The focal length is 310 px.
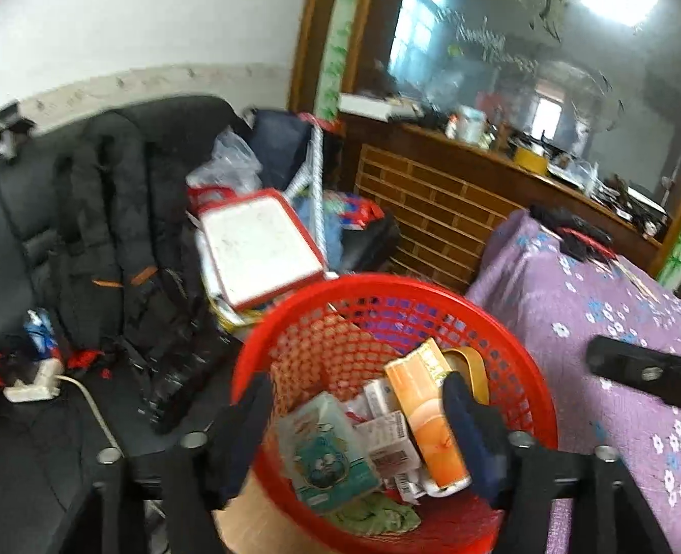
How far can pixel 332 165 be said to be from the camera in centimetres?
109.8

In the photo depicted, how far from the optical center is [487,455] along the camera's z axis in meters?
0.069

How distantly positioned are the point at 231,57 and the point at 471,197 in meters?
1.083

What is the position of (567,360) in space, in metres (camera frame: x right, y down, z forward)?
(0.226, 0.080, 0.245)

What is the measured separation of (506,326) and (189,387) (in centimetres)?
50.3

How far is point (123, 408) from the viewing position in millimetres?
442

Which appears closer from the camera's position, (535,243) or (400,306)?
(400,306)

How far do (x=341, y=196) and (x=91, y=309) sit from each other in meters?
0.808

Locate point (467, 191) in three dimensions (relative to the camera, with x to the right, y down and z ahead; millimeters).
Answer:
(377, -263, 864)

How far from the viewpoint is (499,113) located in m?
0.828

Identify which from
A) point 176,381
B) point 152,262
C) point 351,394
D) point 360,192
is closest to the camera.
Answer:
point 351,394

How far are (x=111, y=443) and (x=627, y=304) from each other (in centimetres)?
93.0

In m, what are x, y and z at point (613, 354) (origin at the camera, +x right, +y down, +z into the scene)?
(0.114, 0.031, 0.091)

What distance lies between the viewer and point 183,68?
0.856m

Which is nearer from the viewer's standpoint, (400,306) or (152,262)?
(400,306)

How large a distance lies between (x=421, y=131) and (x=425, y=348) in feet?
2.793

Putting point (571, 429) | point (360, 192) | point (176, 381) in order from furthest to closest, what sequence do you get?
1. point (360, 192)
2. point (176, 381)
3. point (571, 429)

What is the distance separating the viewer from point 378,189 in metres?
1.065

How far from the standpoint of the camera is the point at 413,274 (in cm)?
111.2

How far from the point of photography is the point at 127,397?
462 millimetres

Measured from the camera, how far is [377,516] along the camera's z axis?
203mm

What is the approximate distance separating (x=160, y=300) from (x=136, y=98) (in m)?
0.780

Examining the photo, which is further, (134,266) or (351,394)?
(134,266)
